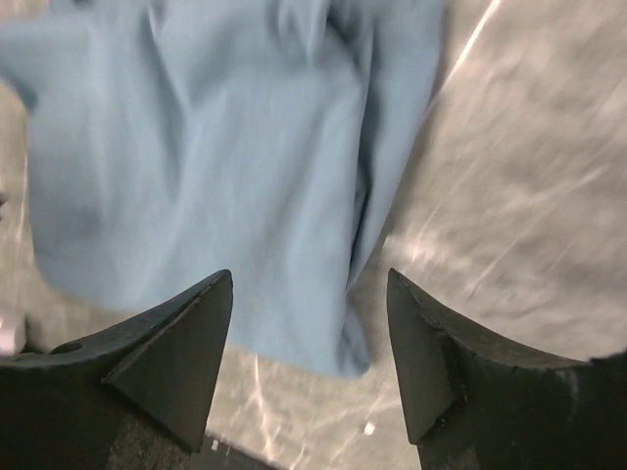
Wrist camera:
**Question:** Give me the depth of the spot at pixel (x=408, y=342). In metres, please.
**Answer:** Approx. 0.109 m

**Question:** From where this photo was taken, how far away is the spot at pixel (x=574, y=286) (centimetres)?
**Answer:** Approx. 19.2 cm

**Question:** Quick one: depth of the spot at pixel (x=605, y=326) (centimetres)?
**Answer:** Approx. 19.1 cm

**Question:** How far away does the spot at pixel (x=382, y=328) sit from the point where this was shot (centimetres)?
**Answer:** Approx. 24.1 cm

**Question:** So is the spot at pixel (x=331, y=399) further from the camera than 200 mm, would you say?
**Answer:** Yes

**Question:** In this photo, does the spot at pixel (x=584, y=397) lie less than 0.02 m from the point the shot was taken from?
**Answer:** No

